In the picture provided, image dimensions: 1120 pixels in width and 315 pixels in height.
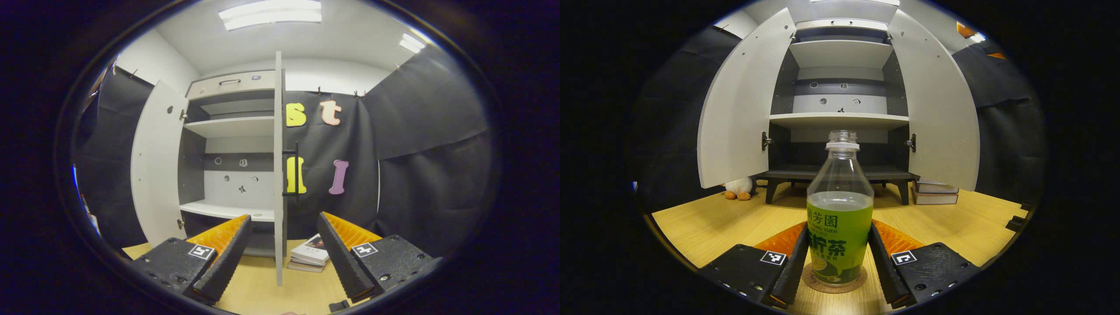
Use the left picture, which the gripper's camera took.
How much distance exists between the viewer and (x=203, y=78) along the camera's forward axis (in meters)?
0.562

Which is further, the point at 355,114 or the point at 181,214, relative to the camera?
the point at 355,114

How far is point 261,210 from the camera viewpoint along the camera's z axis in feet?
2.208

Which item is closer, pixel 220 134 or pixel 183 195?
pixel 183 195

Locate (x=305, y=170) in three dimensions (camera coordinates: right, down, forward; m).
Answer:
(0.170, 0.073, 0.973)

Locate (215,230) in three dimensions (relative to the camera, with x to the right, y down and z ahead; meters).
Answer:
(-0.059, 0.070, 0.102)

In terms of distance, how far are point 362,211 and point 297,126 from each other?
91.0cm

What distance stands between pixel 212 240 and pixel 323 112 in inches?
44.54

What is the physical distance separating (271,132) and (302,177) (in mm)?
431

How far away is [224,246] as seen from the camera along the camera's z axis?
8.1 cm

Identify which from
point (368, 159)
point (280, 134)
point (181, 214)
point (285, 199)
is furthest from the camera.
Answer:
point (368, 159)

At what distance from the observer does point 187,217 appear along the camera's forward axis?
1.915ft

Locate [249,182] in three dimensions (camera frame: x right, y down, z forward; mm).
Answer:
(-184, 139, 799)

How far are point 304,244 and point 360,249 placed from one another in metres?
0.773

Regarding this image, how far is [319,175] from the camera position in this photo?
37.82 inches

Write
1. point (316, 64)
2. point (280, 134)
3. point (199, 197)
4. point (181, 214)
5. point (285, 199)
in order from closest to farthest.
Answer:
point (280, 134), point (285, 199), point (181, 214), point (199, 197), point (316, 64)

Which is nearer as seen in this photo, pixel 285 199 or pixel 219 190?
pixel 285 199

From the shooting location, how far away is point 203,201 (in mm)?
752

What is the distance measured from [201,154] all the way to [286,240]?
2.364ft

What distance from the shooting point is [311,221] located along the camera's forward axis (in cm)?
95.9

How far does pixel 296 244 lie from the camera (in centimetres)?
87.8

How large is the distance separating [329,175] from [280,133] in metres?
0.798

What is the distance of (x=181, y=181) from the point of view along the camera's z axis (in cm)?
57.0
